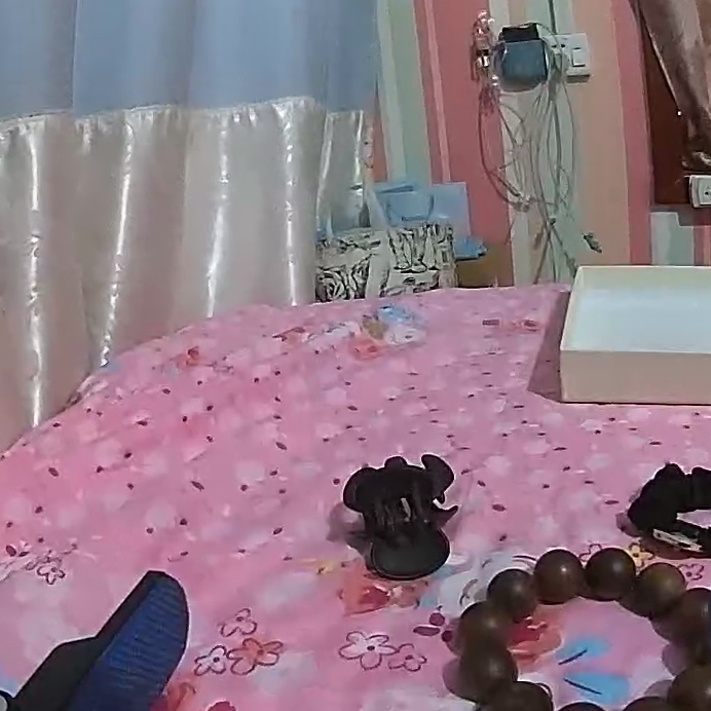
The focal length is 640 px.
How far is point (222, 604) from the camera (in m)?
0.228
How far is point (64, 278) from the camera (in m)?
0.445
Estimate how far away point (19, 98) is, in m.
0.351
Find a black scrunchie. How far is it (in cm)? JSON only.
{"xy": [676, 492], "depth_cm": 25.9}
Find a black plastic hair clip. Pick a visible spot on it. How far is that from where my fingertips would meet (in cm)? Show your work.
Where the fingertips would meet: pixel (443, 565), depth ≈ 13.1 cm
Black plastic hair clip: pixel (396, 497), depth ≈ 24.7 cm
Ahead = object depth - fingertip depth = 24.7 - 13.1 = 11.6 cm
Right of the fingertips ≈ -1.9 cm
Down from the fingertips ≈ 0.4 cm
Distance = √(ahead² + right² + down²) = √(11.6² + (-1.9)² + 0.4²) = 11.8 cm
